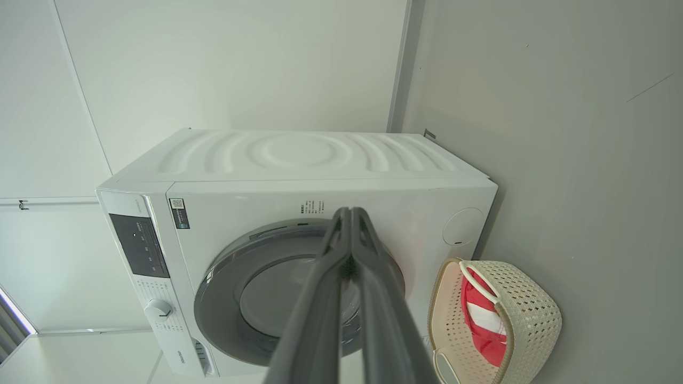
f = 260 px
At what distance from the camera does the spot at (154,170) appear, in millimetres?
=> 499 millimetres
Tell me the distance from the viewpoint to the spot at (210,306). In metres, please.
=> 0.543 metres
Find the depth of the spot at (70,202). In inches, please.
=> 38.9 inches
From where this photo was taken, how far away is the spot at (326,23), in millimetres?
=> 850 millimetres
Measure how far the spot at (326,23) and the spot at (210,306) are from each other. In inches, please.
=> 35.6 inches
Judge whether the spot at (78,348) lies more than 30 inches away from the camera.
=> yes
